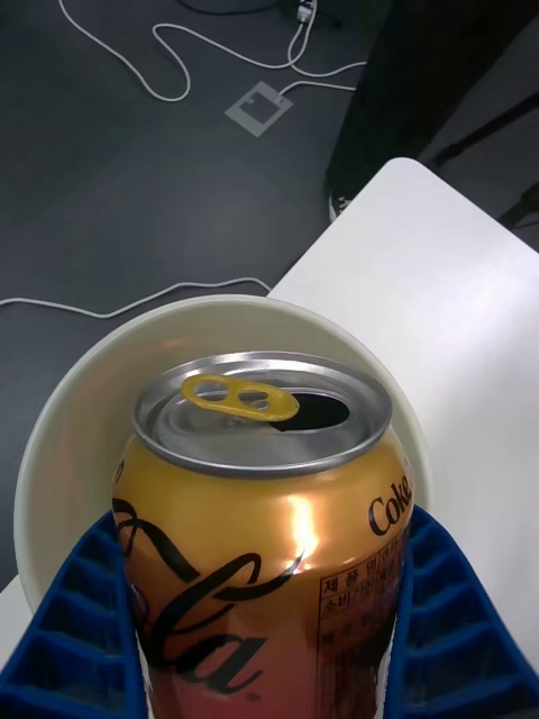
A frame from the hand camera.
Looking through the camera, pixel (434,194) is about 63.5cm away.
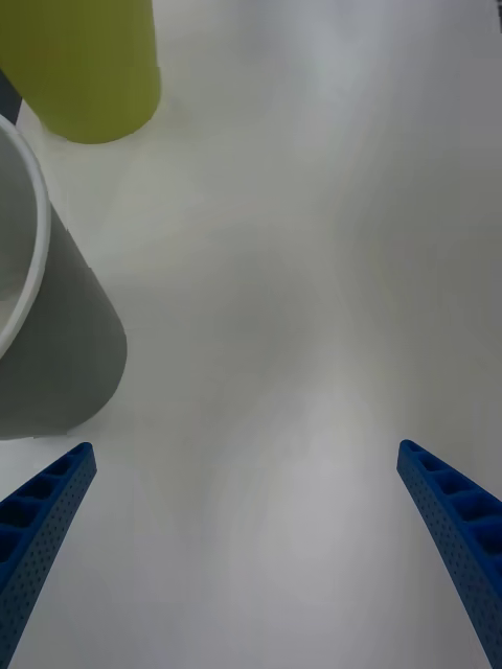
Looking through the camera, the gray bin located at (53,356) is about 24.2cm away.
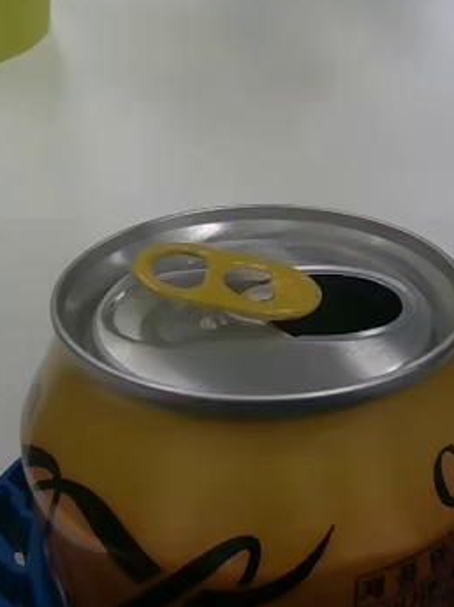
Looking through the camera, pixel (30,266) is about 29.6cm away.
